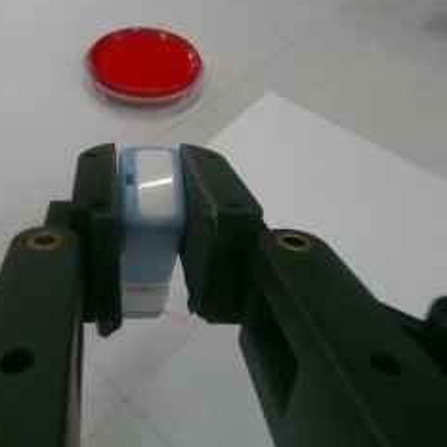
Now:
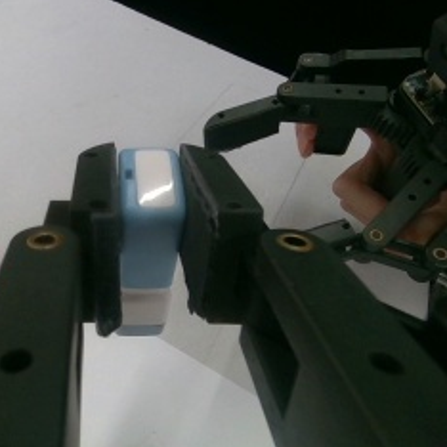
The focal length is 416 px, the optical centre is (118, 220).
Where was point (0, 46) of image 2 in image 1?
out of view
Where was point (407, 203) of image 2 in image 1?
out of view
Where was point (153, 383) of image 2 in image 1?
[326, 145]
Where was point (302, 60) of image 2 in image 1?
moved
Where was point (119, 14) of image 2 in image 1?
out of view
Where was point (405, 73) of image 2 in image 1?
moved
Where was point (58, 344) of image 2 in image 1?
on the gripper
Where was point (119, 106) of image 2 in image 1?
out of view
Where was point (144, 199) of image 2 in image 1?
moved
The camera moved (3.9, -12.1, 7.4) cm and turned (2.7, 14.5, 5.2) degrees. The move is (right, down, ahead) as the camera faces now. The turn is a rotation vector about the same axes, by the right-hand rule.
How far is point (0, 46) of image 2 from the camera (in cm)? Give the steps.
In image 1: out of view, so can't triangulate
Depth by eye ~ 37.4 cm
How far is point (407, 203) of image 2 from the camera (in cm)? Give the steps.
In image 1: out of view, so can't triangulate
Depth by eye ~ 17.3 cm
